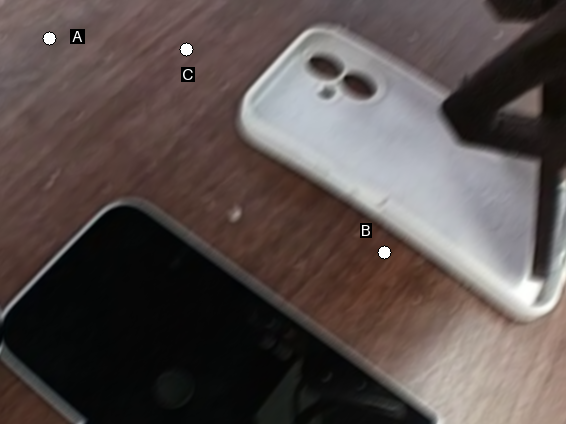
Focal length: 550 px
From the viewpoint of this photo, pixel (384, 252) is 20.7 centimetres away.
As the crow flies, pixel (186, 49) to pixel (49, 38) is 6.3 centimetres.
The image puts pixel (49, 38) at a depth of 22.5 centimetres.
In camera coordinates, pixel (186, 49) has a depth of 23.7 centimetres.
